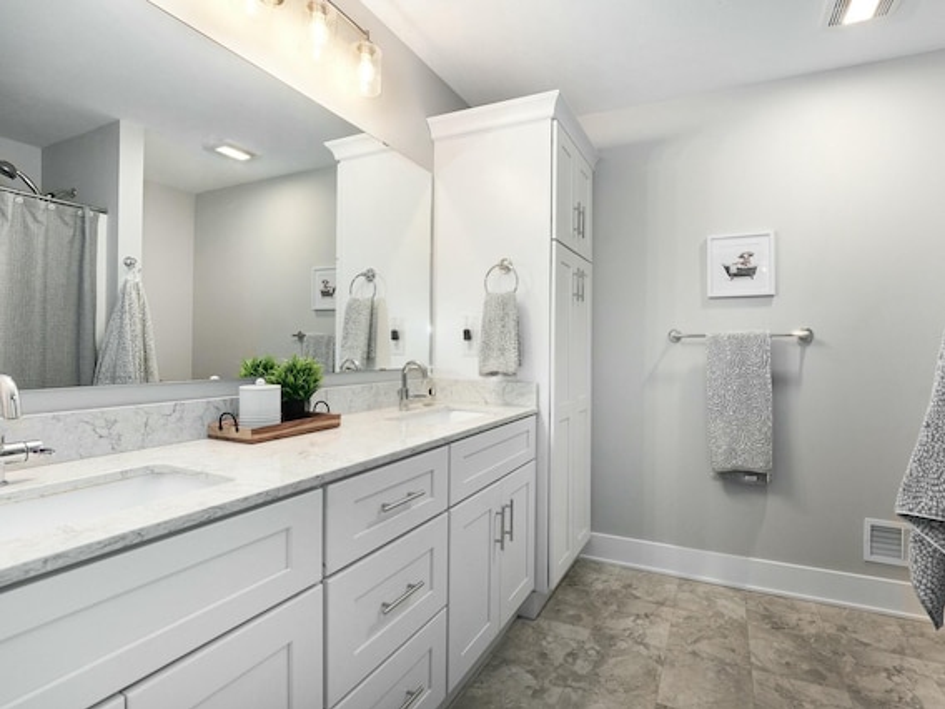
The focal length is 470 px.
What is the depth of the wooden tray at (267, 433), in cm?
131.0
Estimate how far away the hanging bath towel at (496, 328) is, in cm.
201.0
